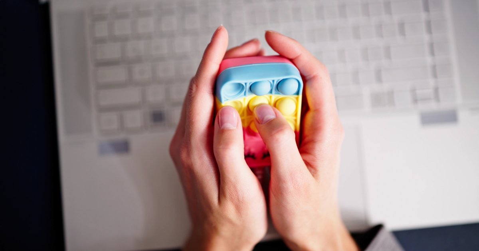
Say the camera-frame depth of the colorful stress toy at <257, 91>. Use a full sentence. The photo places the colorful stress toy at <257, 91> at a depth of 8 in.
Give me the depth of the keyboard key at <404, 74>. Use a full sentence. The camera sees the keyboard key at <404, 74> at a depth of 12 in.
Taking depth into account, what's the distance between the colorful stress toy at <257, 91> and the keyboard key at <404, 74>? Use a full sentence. The estimated distance from the keyboard key at <404, 74> to the colorful stress toy at <257, 91> is 7 in.
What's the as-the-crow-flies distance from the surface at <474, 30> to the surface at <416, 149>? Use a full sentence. The Euclidean distance from the surface at <474, 30> to the surface at <416, 149> measures 5 in.
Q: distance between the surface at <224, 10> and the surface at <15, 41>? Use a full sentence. distance from the surface at <224, 10> to the surface at <15, 41> is roughly 8 in
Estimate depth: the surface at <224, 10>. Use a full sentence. Seen from the camera, the surface at <224, 10> lies at a depth of 12 in.
